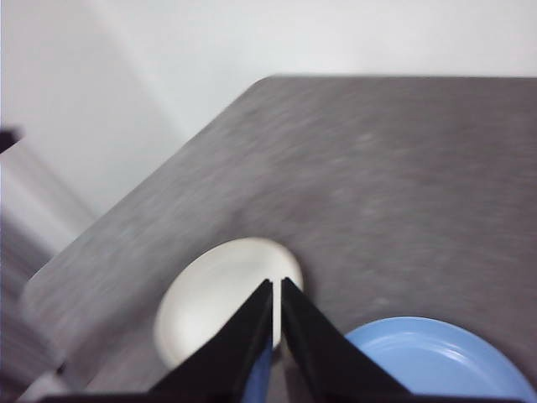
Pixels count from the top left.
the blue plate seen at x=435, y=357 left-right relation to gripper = right
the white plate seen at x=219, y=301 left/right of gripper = left
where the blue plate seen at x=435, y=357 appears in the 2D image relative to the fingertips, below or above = below
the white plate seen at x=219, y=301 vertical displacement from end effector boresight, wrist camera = 0.245 metres down
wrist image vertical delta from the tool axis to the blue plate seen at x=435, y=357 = 0.204 metres down
